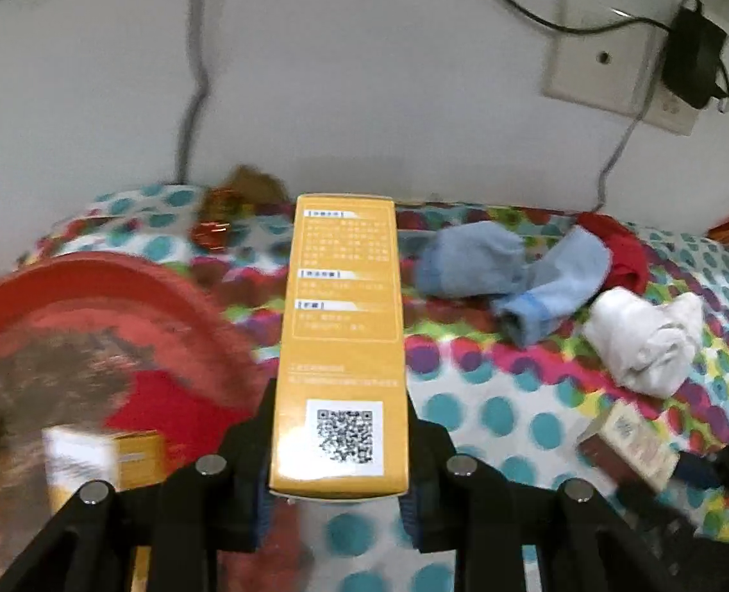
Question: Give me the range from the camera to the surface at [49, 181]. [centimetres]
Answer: Around 29.8 cm.

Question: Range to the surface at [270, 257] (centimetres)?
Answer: Depth: 28.3 cm.

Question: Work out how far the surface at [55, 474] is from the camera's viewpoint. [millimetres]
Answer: Roughly 123 mm.

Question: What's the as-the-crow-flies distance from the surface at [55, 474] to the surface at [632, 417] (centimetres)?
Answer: About 30.1 cm apart.

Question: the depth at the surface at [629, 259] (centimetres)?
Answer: 24.1 cm, roughly.

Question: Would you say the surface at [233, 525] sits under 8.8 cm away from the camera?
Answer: yes

